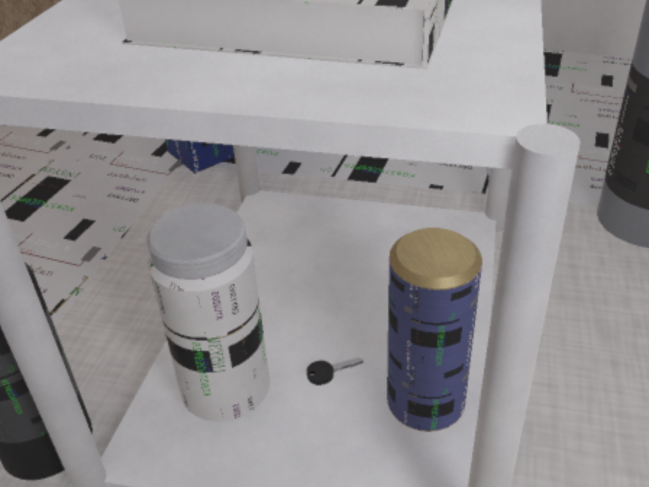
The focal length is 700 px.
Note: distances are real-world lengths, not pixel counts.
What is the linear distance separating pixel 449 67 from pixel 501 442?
16.9 centimetres

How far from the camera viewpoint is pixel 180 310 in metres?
0.41

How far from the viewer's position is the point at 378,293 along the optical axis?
0.57 meters

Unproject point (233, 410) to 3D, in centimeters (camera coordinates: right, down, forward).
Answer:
(-5.9, 11.0, 46.5)

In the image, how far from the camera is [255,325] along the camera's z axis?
441mm

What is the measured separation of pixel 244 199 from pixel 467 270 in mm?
349

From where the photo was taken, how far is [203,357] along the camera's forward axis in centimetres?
43.0

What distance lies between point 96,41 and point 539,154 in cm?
20.4

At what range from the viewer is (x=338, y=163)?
748mm

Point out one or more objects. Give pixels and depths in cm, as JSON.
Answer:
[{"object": "key", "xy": [328, 370], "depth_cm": 50.2}, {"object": "jar", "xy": [210, 309], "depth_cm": 40.6}]

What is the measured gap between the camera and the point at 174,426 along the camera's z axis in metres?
0.47

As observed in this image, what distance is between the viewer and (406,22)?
268 mm

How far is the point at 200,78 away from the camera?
0.909ft

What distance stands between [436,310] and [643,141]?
0.960 ft

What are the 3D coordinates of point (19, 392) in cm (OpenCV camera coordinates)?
(-17.8, 8.6, 41.5)
